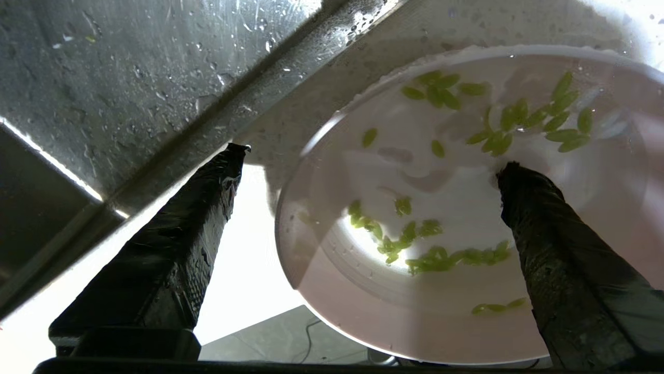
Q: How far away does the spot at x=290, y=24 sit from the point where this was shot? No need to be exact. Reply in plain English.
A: The distance from the camera to the spot at x=290, y=24 is 12 inches.
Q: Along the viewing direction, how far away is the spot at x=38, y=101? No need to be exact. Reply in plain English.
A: The distance from the camera to the spot at x=38, y=101 is 16 inches.
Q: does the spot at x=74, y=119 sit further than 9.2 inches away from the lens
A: Yep.
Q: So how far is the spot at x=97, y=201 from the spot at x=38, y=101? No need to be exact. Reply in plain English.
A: Straight-line distance, the spot at x=97, y=201 to the spot at x=38, y=101: 6 inches.
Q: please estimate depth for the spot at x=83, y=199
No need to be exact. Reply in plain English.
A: The distance from the camera to the spot at x=83, y=199 is 19 inches.
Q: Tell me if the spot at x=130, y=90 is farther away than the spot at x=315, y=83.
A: Yep.
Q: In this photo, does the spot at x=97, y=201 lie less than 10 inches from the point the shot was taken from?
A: Nope.
